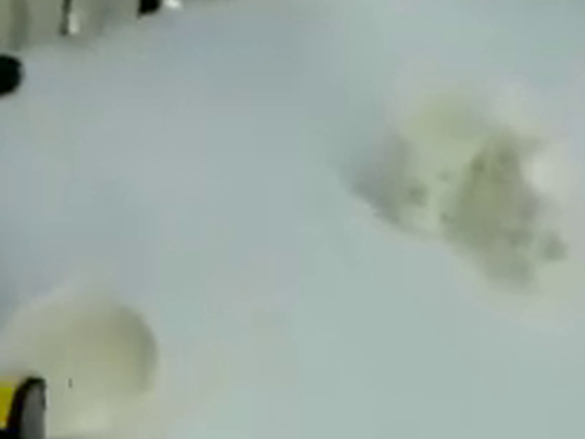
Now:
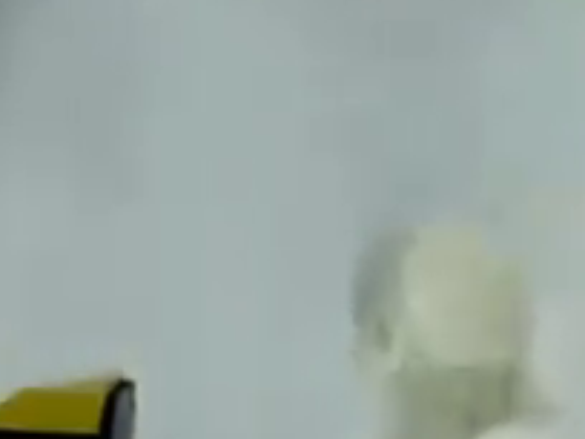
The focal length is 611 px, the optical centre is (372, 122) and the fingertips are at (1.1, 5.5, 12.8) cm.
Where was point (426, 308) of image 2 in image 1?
[429, 145]
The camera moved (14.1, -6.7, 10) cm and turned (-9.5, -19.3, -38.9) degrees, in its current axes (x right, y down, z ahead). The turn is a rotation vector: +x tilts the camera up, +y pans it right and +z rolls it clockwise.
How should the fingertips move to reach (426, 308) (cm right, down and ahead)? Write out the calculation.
Match in image 1: (429, 145)
Lens distortion: small
With the camera's turn undone = (429, 145) rotated by (9.5, 19.3, 38.9) degrees = (640, 154)
Parallax in x = 640 - 426 = 214 px
Pixels from centre = 640 - 372 = 268 px
Depth = (focal length * move right - pixels from centre * move ahead) / parallax = (611 * 14.1 - 268 * 10) / 214 = (8615.1 - 2680) / 214 = 5935.1 / 214 = 27.7 cm
Right of the camera ≈ 2.5 cm
Down from the camera ≈ 8.8 cm
From the fingertips = (right, down, depth) - fingertips = (2.5, 8.8, 27.7) - (1.1, 5.5, 12.8) = (1.4, 3.3, 14.9) cm
Is that point where the fingertips would close? no
